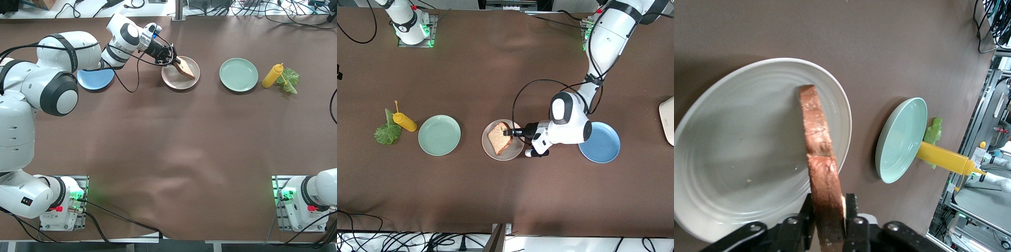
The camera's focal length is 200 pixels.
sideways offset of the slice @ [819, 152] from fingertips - left by 0.3 in
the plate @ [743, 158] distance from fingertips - 4.0 in
